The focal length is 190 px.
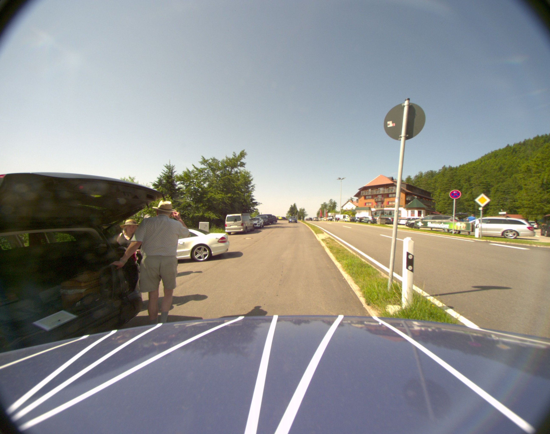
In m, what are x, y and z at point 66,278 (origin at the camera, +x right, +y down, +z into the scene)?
(-2.84, 0.81, 2.62)

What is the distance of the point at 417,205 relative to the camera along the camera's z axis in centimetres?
6709

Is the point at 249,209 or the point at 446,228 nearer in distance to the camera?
the point at 446,228

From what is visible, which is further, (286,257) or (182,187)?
(182,187)

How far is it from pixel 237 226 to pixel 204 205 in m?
7.70

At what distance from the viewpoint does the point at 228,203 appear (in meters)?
23.1

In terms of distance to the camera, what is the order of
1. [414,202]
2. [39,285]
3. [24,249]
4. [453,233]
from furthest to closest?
1. [414,202]
2. [453,233]
3. [39,285]
4. [24,249]

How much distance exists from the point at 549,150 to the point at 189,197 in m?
77.8

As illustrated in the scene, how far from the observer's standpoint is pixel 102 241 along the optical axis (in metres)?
2.47

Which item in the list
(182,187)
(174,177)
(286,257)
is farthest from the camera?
(182,187)

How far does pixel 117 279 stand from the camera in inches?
84.1

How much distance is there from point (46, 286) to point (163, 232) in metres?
1.55

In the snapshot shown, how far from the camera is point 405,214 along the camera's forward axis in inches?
2810

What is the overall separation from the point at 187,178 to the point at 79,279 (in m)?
20.2

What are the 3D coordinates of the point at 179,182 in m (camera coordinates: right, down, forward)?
(-10.61, -4.00, 21.18)

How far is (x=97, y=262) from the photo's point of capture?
237 centimetres

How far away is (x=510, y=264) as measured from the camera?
6181 mm

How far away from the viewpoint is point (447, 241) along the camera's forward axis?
11255 millimetres

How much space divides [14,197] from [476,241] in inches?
642

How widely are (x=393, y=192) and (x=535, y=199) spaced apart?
114 feet

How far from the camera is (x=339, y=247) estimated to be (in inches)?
377

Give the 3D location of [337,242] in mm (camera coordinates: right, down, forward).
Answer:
(3755, 1411, 11774)

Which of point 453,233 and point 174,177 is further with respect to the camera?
point 174,177
